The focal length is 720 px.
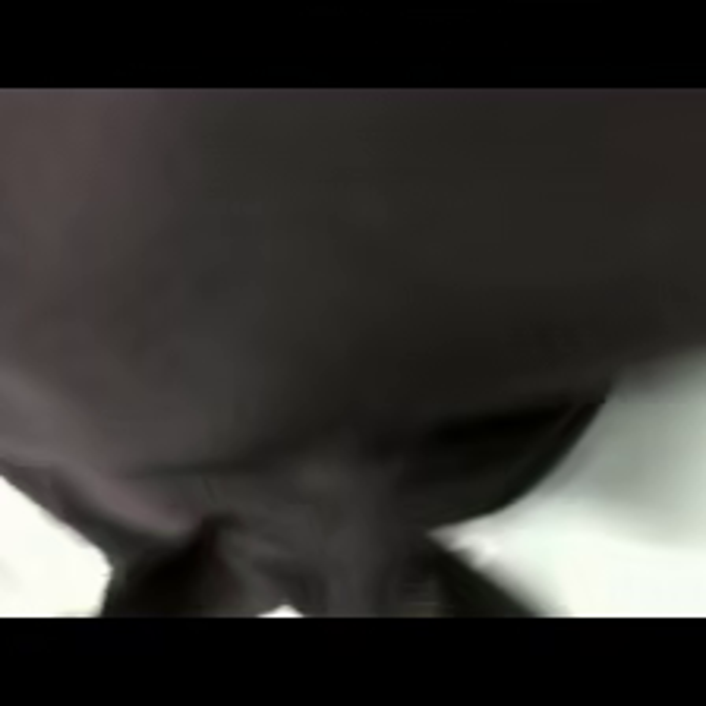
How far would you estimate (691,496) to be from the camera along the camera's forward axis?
131 mm
